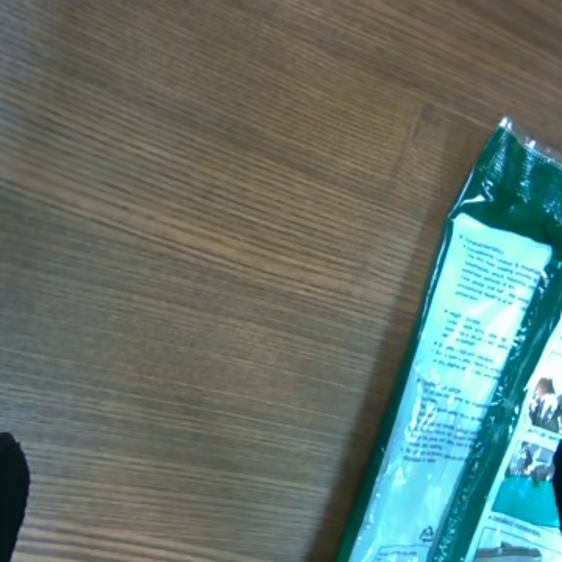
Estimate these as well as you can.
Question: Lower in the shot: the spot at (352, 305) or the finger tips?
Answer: The finger tips.

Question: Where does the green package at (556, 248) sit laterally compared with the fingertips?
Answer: 12.9 centimetres to the right.

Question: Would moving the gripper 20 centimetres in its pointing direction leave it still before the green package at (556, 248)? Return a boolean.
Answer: False

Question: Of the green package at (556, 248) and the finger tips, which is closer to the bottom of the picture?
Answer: The finger tips.

